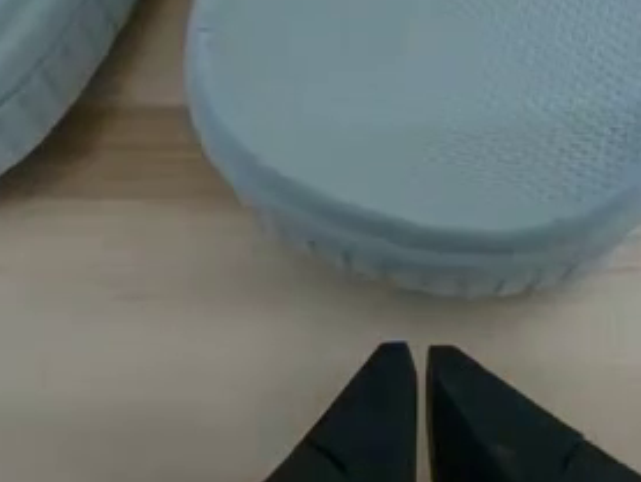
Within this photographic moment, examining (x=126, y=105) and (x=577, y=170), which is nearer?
(x=577, y=170)

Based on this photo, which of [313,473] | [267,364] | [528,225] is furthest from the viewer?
[267,364]

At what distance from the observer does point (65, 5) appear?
126 millimetres

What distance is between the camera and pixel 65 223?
0.473ft

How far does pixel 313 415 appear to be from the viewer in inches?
5.04

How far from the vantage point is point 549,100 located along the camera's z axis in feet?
0.357

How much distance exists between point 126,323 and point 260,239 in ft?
0.093

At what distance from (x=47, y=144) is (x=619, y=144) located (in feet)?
0.339

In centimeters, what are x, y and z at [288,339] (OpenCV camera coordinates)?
(-0.5, 1.7, 13.3)

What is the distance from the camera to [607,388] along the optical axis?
12.5 cm

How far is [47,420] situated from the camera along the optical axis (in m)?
0.134

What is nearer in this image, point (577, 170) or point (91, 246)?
point (577, 170)

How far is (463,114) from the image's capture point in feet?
0.360

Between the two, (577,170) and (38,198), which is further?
(38,198)

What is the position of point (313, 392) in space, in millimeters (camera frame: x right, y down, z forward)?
(-1, 26, 129)

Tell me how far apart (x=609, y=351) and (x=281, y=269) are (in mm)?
59

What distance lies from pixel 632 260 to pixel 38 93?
104 mm

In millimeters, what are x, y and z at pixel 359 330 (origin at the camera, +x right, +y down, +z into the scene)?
(7, 16, 132)

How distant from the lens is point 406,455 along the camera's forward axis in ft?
0.250

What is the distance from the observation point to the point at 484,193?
10.6cm

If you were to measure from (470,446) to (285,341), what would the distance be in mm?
61

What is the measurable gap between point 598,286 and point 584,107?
3.5 cm

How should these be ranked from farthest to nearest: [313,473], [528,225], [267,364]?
[267,364], [528,225], [313,473]
